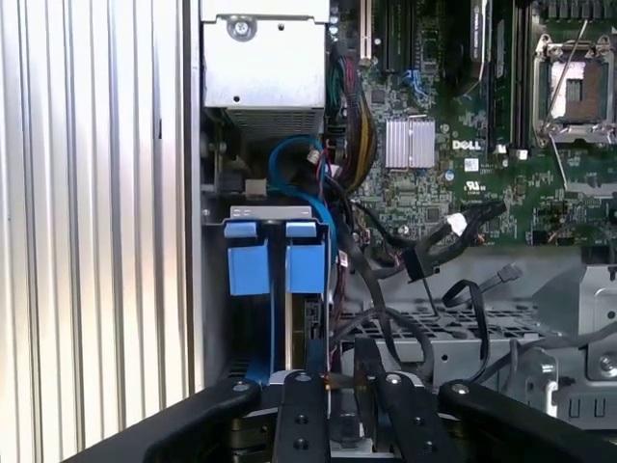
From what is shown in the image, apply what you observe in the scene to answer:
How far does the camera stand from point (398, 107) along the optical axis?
0.341 m

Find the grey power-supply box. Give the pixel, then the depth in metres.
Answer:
(261, 57), 0.194 metres

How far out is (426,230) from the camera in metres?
0.348

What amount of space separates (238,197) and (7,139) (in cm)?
27.2

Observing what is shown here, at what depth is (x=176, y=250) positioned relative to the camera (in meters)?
0.367

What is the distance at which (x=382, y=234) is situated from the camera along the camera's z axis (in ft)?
1.130

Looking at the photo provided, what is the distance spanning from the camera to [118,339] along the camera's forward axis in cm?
36.7

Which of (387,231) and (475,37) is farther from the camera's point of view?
(387,231)

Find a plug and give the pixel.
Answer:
[425, 256]

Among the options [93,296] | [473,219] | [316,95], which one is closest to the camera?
[316,95]

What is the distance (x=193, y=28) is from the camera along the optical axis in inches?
7.38

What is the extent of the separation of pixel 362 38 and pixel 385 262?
0.644 ft

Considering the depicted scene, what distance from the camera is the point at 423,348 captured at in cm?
26.9

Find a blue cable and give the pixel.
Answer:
(272, 165)

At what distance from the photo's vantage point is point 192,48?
0.615 feet

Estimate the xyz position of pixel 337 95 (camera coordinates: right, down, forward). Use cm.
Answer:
(2.3, -11.5, 31.0)

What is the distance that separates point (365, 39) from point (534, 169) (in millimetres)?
194

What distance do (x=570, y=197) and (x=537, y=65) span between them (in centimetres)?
12.5

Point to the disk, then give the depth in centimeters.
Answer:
(306,265), 20.9 centimeters

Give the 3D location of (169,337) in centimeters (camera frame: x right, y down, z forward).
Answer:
(-13.7, 9.8, 37.0)

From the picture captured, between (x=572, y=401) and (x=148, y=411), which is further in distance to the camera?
(x=148, y=411)

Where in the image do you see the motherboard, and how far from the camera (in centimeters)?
[454, 125], 34.4 centimeters
